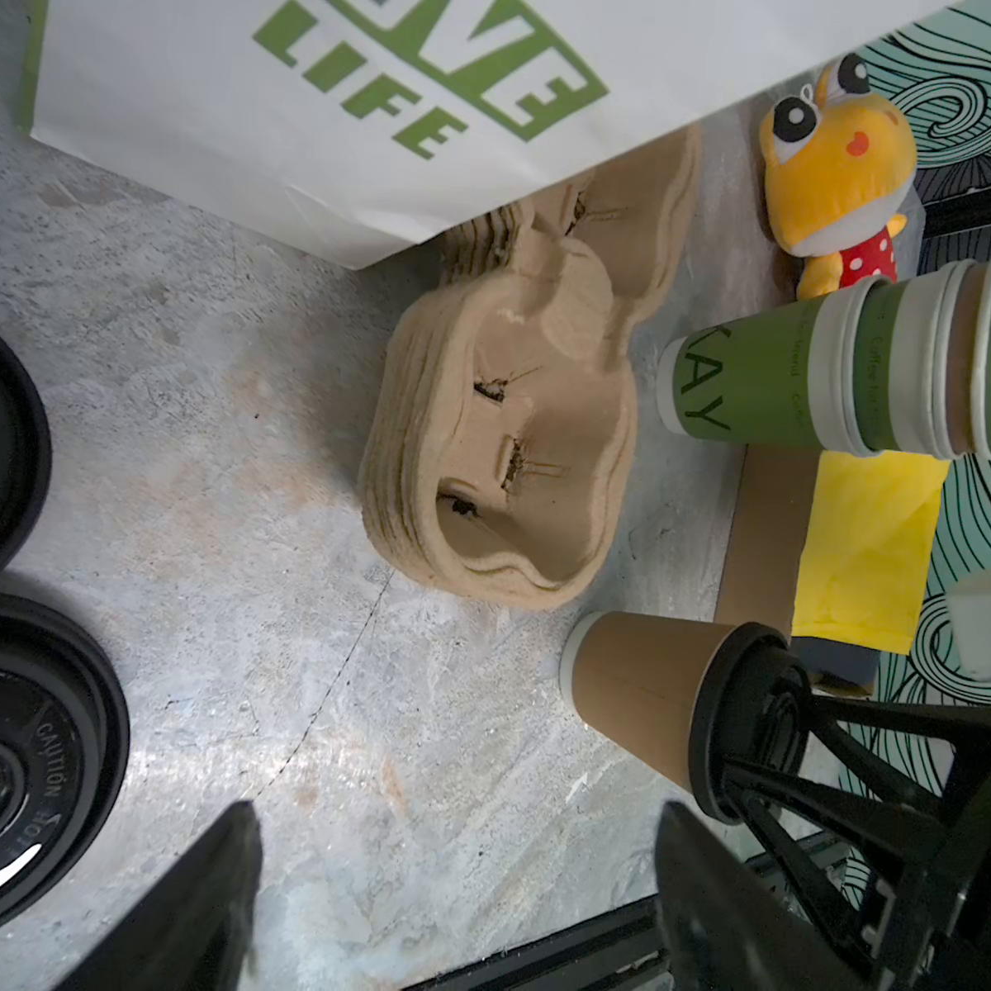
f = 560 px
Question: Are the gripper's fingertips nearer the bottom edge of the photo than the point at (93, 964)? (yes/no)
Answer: No

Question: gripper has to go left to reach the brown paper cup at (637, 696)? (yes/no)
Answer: No

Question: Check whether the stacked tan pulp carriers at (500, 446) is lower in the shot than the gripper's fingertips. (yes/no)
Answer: No

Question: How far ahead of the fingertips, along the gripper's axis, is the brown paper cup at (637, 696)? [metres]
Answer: About 0.146 metres

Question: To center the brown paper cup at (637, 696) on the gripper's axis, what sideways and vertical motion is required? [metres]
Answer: Right 0.092 metres, then down 0.114 metres

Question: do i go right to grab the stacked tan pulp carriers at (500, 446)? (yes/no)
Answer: Yes

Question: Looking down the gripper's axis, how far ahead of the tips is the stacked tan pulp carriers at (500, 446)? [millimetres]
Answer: About 165 millimetres

